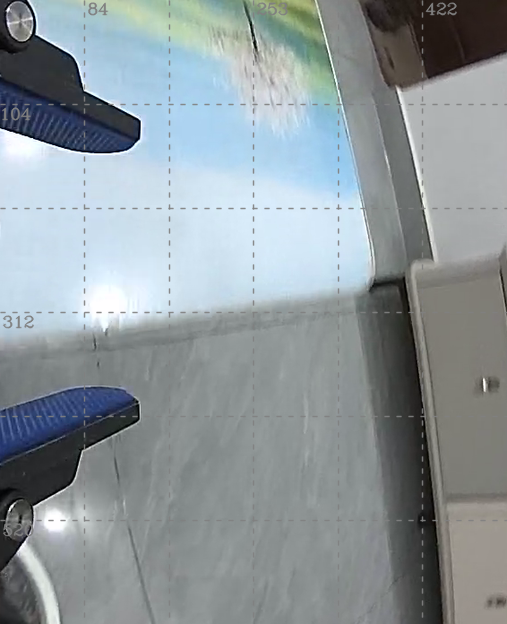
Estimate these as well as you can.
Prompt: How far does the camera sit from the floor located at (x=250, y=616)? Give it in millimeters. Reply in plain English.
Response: The floor located at (x=250, y=616) is at a depth of 967 mm.

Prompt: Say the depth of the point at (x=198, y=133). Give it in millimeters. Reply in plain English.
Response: Measured from the camera, the point at (x=198, y=133) is 356 mm away.

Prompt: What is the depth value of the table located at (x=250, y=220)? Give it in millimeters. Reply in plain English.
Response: The range from the camera to the table located at (x=250, y=220) is 386 mm.

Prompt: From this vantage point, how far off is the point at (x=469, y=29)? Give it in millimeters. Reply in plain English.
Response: The point at (x=469, y=29) has a depth from the camera of 2041 mm.

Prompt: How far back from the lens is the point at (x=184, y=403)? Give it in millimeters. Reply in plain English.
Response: From the lens, the point at (x=184, y=403) is about 930 mm away.

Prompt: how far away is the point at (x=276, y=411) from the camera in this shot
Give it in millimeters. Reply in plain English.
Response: Along the camera's viewing axis, the point at (x=276, y=411) is 1111 mm out.

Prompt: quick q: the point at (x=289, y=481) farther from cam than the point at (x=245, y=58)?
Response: yes

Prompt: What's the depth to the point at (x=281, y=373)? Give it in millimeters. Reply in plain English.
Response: The point at (x=281, y=373) is at a depth of 1140 mm.

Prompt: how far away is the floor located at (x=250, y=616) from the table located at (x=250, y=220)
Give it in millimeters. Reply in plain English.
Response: In the real scene, the table located at (x=250, y=220) and the floor located at (x=250, y=616) are separated by 880 mm, point to point.

